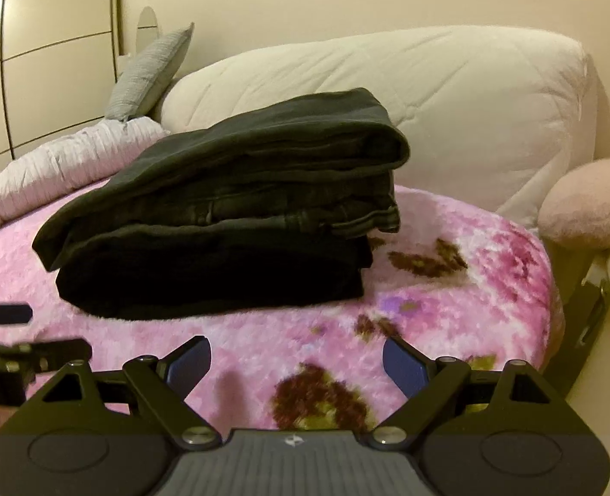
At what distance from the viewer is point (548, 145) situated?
0.951 feet

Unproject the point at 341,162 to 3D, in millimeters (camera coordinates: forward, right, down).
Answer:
(176, 20, -48)

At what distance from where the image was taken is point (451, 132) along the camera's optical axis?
350 millimetres

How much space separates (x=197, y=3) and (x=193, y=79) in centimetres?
50.5

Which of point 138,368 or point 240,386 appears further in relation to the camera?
point 240,386

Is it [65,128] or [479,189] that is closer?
[479,189]

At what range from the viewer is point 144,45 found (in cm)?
139.9

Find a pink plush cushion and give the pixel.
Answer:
[594,206]

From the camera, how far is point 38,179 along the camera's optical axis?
64.4 centimetres

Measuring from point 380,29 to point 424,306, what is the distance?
0.627 m

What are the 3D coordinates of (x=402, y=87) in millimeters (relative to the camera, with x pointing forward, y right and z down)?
(381, 131, -218)

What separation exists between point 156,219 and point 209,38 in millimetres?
1125

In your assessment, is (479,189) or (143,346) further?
(479,189)

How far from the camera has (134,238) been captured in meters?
0.198

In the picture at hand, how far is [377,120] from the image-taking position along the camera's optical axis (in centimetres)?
16.2

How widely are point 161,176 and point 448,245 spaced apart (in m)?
0.223

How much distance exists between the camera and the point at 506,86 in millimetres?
297

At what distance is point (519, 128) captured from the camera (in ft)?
0.983
